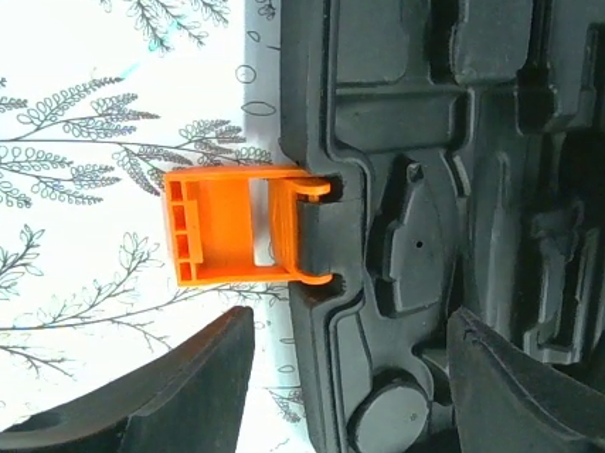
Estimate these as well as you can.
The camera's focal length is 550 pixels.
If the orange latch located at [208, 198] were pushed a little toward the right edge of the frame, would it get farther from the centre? no
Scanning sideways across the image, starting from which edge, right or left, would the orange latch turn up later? right
